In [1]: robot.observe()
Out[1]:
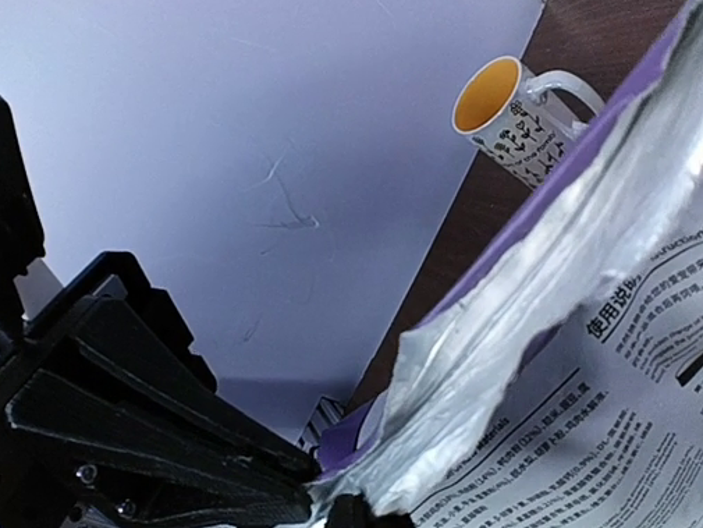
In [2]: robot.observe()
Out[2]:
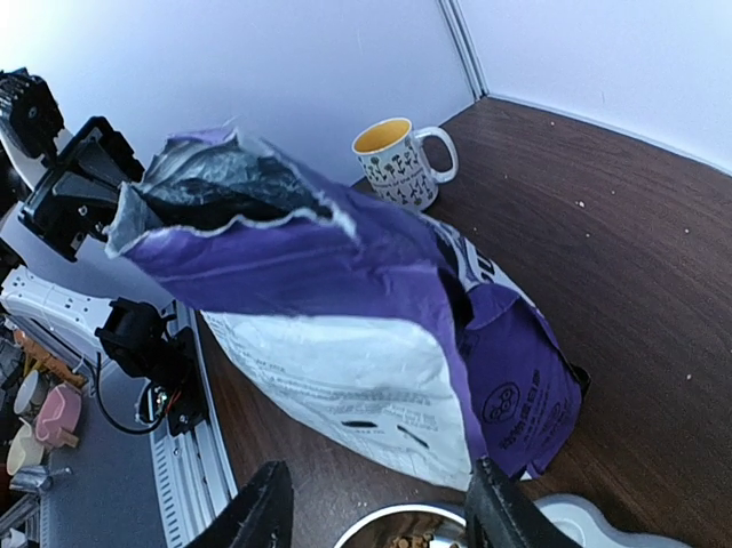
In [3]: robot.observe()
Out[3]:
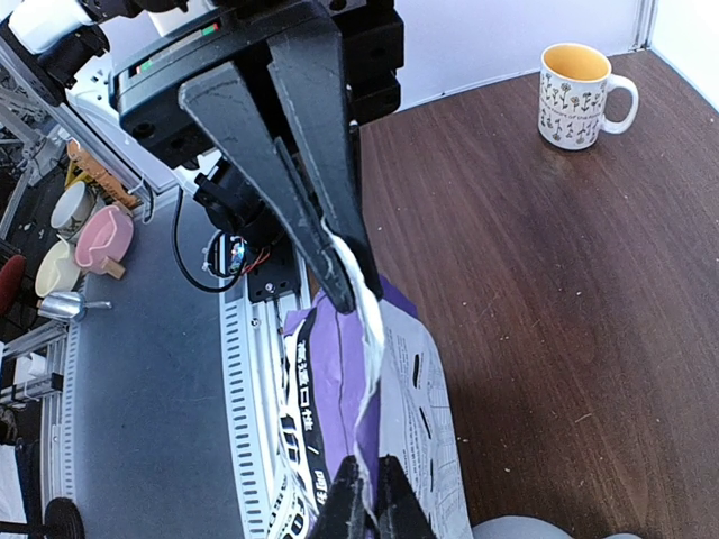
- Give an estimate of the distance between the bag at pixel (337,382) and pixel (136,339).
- 19.9 in
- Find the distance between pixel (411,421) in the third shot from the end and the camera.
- 3.5 in
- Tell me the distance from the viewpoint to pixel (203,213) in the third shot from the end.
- 21.3 in
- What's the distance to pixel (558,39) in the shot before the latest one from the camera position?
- 19.6 in
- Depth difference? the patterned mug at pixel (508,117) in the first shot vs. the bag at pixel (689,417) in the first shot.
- 9.5 in
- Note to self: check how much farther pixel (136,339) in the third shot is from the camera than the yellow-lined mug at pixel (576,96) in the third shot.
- 5.3 in
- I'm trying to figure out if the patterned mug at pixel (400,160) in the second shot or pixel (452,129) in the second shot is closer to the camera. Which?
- The patterned mug at pixel (400,160) in the second shot
